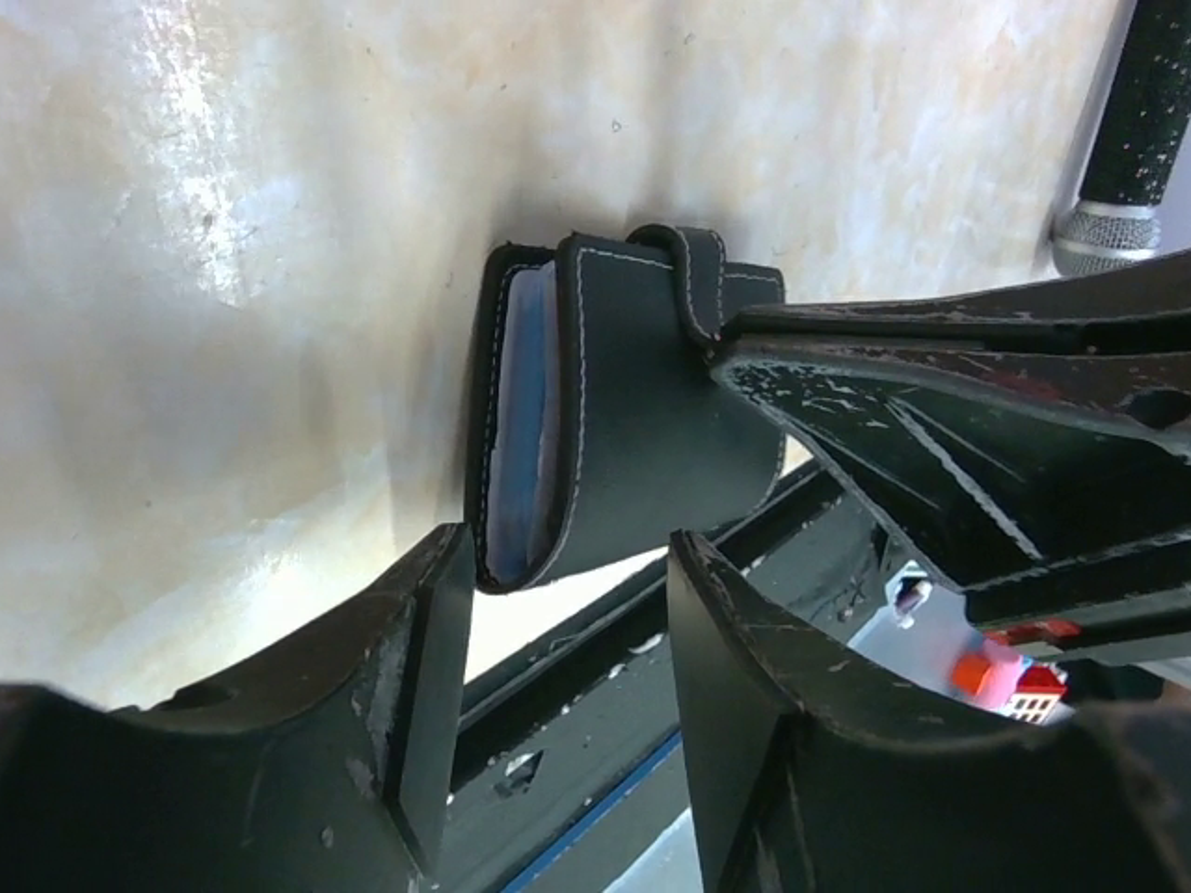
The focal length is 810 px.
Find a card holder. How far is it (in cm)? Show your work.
Position in the image: (663, 451)
Edge pixels: (625, 242), (625, 557)
Size in the image = 557 - 242 = 315 px
Actual size ≈ 6.8 cm
Distance = focal length * actual size / size in the image = 810 * 6.8 / 315 = 17.5 cm
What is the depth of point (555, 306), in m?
0.15
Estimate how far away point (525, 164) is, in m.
0.16
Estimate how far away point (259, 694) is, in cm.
7.2
